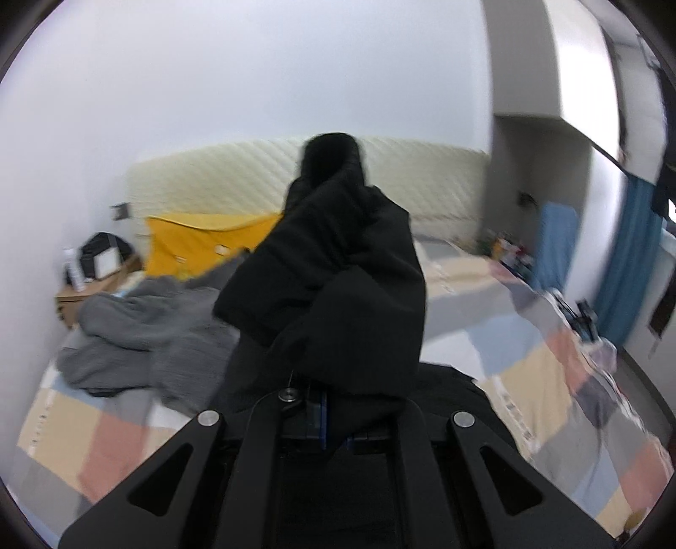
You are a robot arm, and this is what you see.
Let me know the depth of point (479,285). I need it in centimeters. 79.2 cm, roughly.
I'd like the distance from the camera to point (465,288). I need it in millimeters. 777 mm or so.
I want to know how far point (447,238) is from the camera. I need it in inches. The depth is 46.5 in.
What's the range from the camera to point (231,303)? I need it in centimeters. It's about 10.1 cm away.
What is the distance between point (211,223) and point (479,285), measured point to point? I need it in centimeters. Around 100.3 cm.
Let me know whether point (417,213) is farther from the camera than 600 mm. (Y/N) Y.
